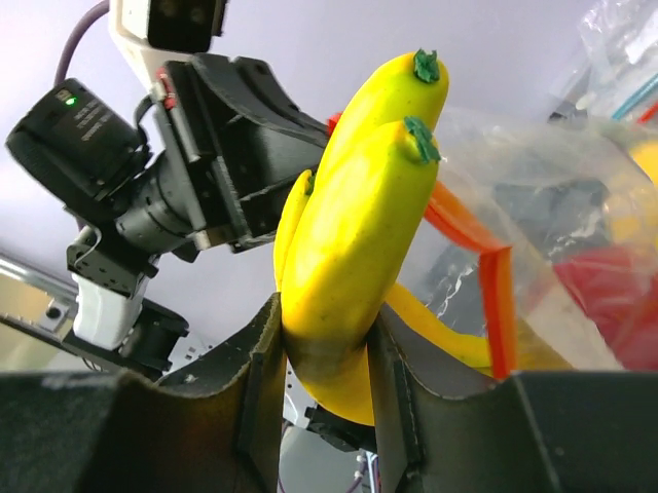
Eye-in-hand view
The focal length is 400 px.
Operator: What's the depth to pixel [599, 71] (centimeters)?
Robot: 55.3 centimeters
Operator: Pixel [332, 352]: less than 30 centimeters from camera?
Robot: Yes
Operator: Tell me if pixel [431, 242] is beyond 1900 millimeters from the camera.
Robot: No
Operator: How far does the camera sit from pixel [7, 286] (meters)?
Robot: 0.722 meters
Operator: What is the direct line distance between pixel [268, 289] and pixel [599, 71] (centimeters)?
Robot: 64.6 centimeters
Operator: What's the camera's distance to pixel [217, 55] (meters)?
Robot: 0.206 meters
